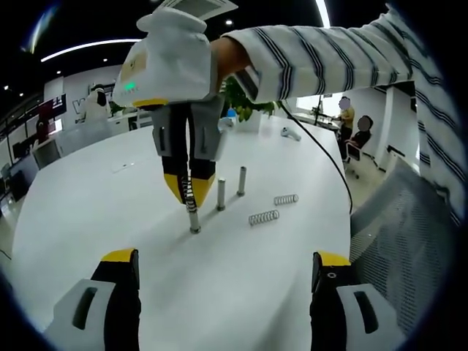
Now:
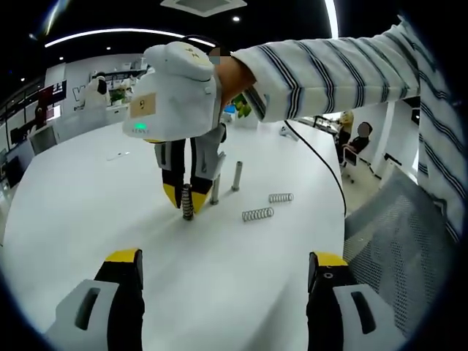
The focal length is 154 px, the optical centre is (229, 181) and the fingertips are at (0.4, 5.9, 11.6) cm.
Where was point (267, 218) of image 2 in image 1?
[273, 220]
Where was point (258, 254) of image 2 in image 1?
[265, 258]
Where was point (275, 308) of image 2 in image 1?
[280, 313]
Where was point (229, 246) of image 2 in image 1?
[236, 251]
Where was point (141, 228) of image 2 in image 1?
[146, 237]
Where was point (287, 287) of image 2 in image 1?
[292, 291]
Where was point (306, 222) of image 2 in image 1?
[312, 222]
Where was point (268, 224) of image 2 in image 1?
[273, 227]
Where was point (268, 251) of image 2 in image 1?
[275, 254]
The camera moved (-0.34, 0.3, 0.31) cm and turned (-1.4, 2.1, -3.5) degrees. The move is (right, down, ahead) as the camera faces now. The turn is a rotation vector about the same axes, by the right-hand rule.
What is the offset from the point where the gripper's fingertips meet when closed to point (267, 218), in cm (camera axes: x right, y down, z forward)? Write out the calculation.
Match in image 1: (273, 220)
Lens distortion: small
With the camera's turn undone = (273, 220) rotated by (1.4, -2.1, 3.5) degrees = (264, 218)
Parallax in x = 264 - 267 = -3 px, too small to triangulate
Depth by eye: about 24.8 cm
Right of the camera: about 6.3 cm
Down from the camera: about 6.1 cm
From the fingertips = (right, down, depth) - fingertips = (6.3, 6.1, 24.8) - (0.4, 5.9, 11.6) = (5.9, 0.2, 13.2) cm
Between the fingers? no
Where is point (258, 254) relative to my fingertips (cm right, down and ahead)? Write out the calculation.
Match in image 1: (265, 258)
Lens distortion: too large to triangulate
Depth by eye: about 18.5 cm
Right of the camera: about 3.8 cm
Down from the camera: about 9.6 cm
From the fingertips = (right, down, depth) - fingertips = (3.8, 9.6, 18.5) - (0.4, 5.9, 11.6) = (3.4, 3.7, 6.9) cm
Between the fingers? no
